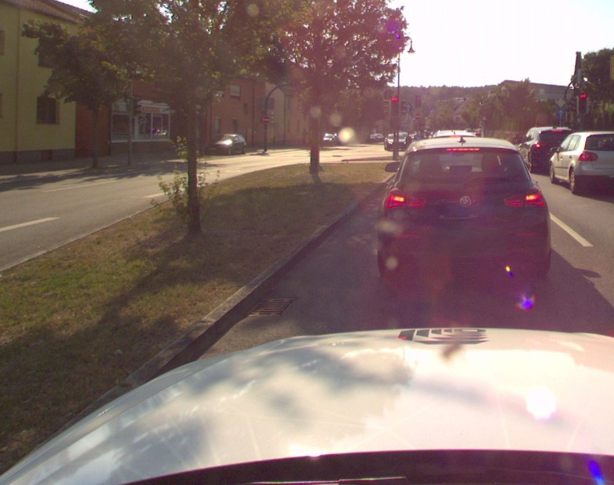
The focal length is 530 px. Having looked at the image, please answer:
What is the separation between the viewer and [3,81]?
86.7 feet

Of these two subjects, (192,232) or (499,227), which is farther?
(192,232)

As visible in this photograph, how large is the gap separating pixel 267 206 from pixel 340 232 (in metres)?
2.69

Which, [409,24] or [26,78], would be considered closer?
[409,24]

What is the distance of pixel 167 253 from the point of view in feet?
22.2

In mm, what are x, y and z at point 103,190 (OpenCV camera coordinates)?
(-5327, -1565, 16512)

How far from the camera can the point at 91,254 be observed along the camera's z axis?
23.1 ft

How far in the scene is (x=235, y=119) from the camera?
5123 cm

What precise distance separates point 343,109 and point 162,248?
70875mm

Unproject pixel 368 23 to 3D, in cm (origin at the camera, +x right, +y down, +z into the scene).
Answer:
(176, -619, 1472)

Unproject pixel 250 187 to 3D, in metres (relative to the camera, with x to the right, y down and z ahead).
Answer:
(-1.29, -1.43, 14.42)

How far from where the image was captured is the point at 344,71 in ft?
49.9

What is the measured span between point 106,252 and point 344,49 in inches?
377

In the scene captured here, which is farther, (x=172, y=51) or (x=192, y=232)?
(x=192, y=232)

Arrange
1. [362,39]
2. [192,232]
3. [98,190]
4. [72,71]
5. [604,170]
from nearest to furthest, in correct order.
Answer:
1. [192,232]
2. [604,170]
3. [362,39]
4. [98,190]
5. [72,71]

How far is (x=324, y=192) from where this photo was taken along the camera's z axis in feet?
41.8

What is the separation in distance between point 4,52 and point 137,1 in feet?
74.2

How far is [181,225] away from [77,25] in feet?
84.0

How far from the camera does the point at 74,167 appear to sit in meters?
26.7

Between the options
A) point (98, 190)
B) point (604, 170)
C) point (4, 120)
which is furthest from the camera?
point (4, 120)

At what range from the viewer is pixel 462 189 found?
4.78m

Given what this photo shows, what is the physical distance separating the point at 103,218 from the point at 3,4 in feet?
66.5

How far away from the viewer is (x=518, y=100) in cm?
5525
